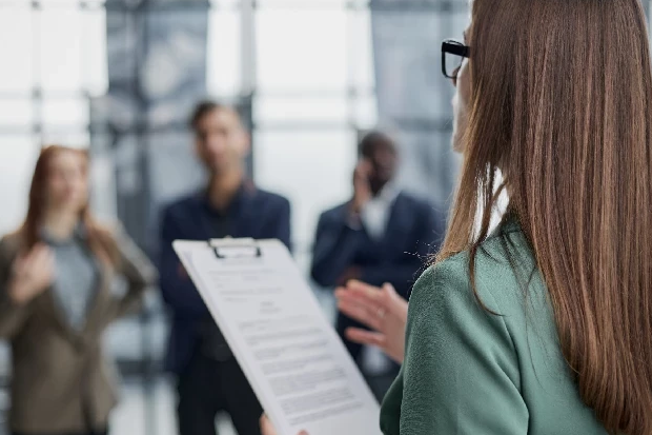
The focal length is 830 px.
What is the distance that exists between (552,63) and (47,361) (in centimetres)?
265

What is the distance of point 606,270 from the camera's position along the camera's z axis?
87 cm

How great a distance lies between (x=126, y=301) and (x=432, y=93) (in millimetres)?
2872

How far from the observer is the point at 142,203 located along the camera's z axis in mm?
5533

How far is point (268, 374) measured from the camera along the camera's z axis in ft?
4.19

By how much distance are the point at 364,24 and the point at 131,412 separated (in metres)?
3.22

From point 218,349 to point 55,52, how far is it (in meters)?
3.53

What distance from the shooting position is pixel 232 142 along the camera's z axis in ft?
11.1

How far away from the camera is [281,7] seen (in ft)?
18.5

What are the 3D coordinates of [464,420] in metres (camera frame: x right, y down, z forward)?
(0.13, 0.19, 0.80)

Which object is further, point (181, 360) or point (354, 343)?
point (354, 343)

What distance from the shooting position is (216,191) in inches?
132

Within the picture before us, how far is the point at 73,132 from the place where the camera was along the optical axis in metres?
5.82

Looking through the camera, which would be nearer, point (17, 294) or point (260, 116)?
point (17, 294)

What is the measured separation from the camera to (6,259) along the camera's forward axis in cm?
328

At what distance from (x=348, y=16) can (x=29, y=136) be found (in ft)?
8.34

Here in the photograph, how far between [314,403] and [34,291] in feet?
7.02

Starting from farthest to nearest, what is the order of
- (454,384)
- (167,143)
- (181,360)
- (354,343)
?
(167,143)
(354,343)
(181,360)
(454,384)

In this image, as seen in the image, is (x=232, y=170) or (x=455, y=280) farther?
(x=232, y=170)

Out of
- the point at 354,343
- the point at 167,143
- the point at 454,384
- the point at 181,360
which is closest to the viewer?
the point at 454,384

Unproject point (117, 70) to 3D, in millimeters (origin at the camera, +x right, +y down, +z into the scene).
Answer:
(-1373, -968, 5461)

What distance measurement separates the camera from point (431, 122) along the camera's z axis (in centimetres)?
554

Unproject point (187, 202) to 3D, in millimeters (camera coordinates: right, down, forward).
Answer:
(-552, -59, 3324)
